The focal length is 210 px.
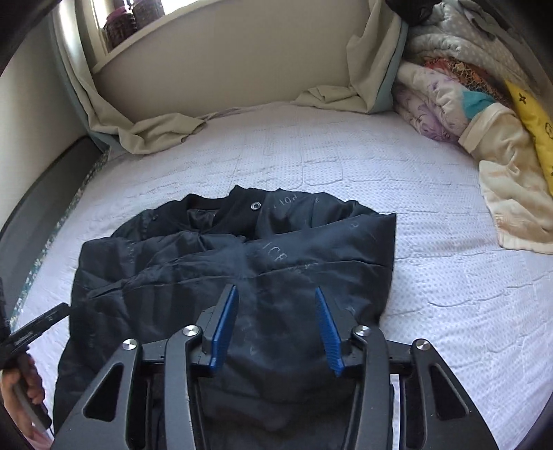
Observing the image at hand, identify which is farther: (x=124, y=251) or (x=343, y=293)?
(x=124, y=251)

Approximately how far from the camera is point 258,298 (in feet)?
0.571

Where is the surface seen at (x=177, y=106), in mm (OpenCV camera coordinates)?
(-411, -555, 723)

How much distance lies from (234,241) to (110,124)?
912 mm

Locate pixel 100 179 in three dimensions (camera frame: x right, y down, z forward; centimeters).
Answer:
(-77.0, -25.6, 69.6)

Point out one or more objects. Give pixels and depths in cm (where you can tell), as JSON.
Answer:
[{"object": "yellow pillow", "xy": [534, 123]}, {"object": "white quilted bedspread", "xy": [432, 284], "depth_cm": 20.2}]

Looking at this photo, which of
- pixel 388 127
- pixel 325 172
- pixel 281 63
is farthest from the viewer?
pixel 281 63

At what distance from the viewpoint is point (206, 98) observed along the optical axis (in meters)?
0.711

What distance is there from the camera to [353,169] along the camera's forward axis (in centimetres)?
36.4

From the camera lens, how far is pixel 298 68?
2.008ft

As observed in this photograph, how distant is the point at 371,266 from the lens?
0.555 ft

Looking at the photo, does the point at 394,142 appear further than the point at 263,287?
Yes

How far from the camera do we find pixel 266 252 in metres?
0.201

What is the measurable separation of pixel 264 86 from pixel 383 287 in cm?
81.8

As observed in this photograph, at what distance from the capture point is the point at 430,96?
1.100ft

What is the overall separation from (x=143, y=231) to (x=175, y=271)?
188mm

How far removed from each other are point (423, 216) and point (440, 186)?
0.105 metres

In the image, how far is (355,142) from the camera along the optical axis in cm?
42.8
